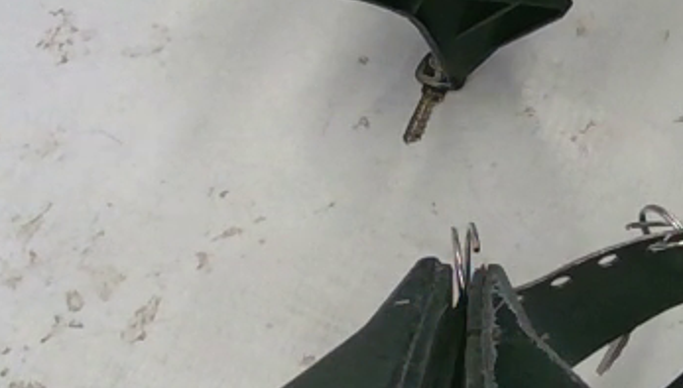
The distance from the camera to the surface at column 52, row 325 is 38.4 cm.
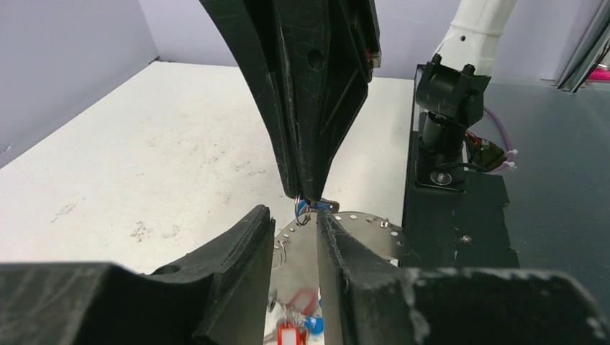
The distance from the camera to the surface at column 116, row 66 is 79.9 cm.
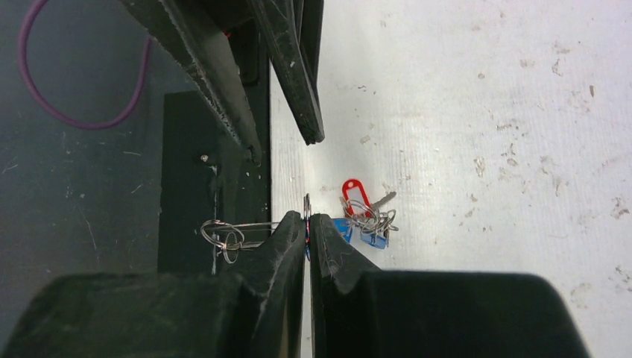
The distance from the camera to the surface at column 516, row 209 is 32.6 cm.
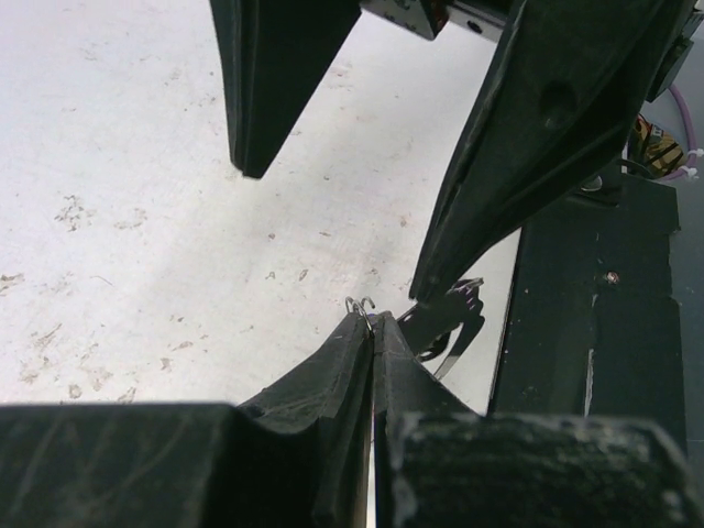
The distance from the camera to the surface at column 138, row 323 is 34.2 cm.
